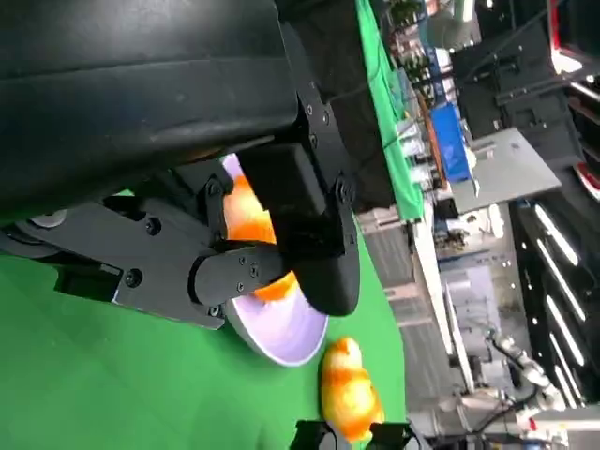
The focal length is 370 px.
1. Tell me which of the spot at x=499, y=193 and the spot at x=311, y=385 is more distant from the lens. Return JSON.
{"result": "spot at x=499, y=193"}
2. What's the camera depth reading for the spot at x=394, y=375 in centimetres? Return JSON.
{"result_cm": 66.4}
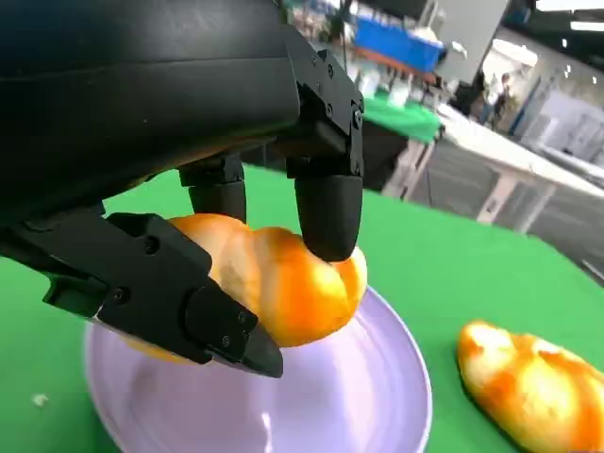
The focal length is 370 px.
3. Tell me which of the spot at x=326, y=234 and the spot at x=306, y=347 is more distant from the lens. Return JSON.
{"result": "spot at x=306, y=347"}
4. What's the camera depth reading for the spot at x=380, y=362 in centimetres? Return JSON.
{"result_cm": 24.6}
